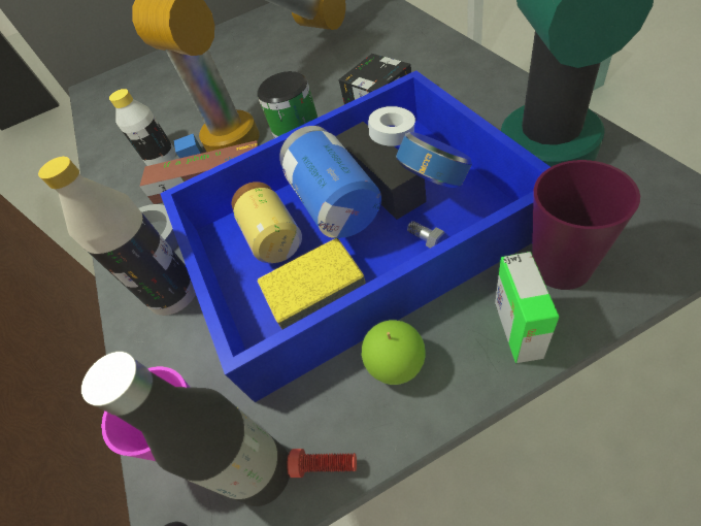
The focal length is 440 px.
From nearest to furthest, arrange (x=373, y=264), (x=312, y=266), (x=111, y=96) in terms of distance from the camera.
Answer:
(x=312, y=266) < (x=373, y=264) < (x=111, y=96)

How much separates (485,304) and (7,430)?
81.1cm

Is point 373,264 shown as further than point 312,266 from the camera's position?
Yes

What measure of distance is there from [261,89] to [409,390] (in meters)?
0.459

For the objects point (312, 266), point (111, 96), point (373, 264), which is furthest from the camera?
point (111, 96)

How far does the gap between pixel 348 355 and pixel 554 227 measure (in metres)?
0.241

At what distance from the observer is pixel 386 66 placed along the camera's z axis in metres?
0.690

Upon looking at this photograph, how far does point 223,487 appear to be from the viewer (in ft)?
1.081

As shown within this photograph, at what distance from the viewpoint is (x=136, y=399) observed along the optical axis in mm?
239

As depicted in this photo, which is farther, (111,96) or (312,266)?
(111,96)

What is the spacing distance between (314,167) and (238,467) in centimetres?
31.6

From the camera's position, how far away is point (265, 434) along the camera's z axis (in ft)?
1.221

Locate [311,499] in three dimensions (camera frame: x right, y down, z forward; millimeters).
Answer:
(-35, 215, 393)

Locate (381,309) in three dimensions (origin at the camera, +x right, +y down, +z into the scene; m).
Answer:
(0.033, 0.049, 0.456)

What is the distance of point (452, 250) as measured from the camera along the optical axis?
1.449 ft

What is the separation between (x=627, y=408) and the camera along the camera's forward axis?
1134 millimetres

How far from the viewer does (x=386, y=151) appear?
57.6cm

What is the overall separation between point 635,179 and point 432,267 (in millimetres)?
305

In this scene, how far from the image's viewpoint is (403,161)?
495mm

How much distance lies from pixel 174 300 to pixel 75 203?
163 millimetres

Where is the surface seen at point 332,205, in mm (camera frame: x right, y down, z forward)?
(-19, -62, 475)

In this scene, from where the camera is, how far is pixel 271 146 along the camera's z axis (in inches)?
23.71
